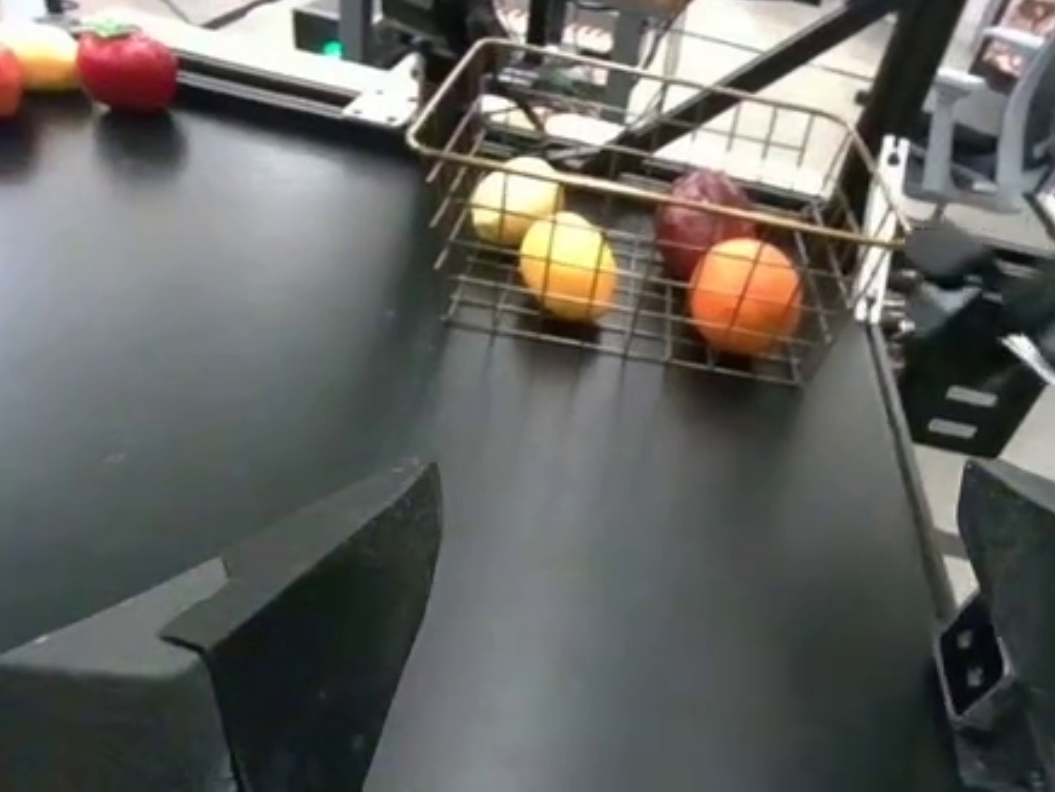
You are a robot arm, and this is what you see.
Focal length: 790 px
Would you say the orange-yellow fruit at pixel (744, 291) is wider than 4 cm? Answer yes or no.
yes
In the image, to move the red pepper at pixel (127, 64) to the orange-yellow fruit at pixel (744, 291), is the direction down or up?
down
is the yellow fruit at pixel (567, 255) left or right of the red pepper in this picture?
right
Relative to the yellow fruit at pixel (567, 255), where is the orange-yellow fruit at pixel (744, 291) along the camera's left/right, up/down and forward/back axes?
10.9 cm right; 2.4 cm down; 1.1 cm back
